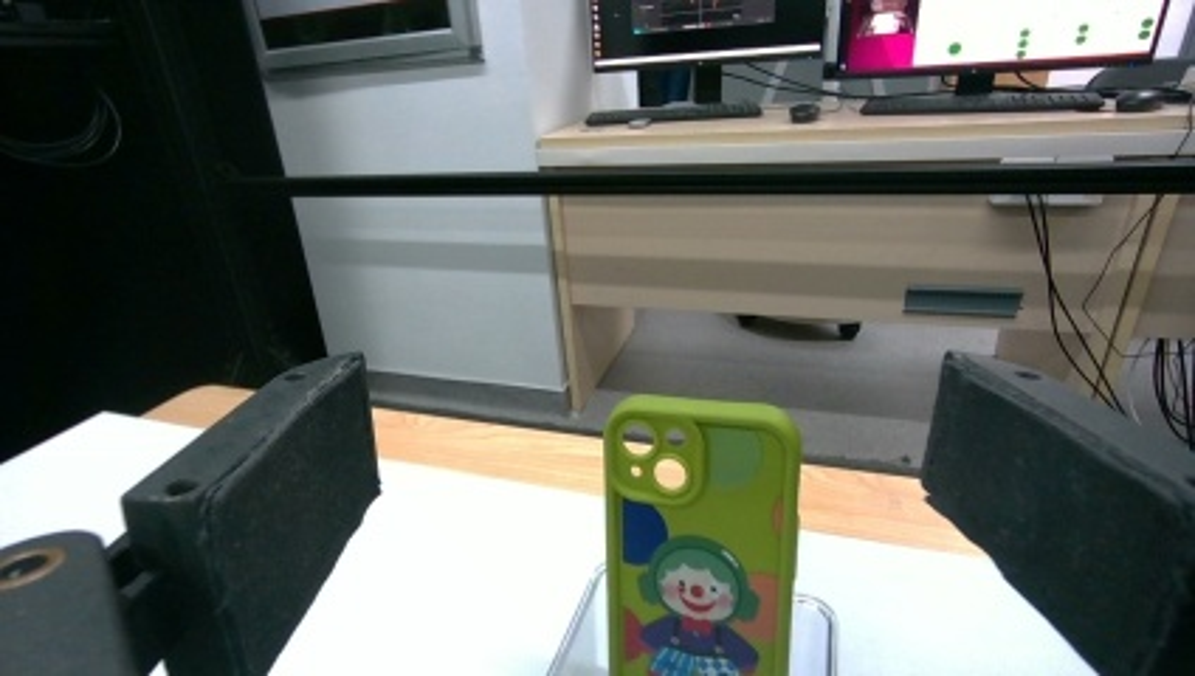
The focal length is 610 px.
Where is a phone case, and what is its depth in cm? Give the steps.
Position in the image: (700, 550)
Endpoints: (607, 535), (796, 535)
Span in pixels = 796 − 607 = 189 px
Actual span ≈ 7.5 cm
Distance from the camera = focal length × actual span / span in pixels = 610 × 7.5 / 189 = 24.2 cm
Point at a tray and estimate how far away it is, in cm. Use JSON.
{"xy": [815, 626], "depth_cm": 24.3}
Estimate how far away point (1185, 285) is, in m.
1.122
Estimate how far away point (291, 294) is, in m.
1.525
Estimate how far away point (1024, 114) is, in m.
1.177
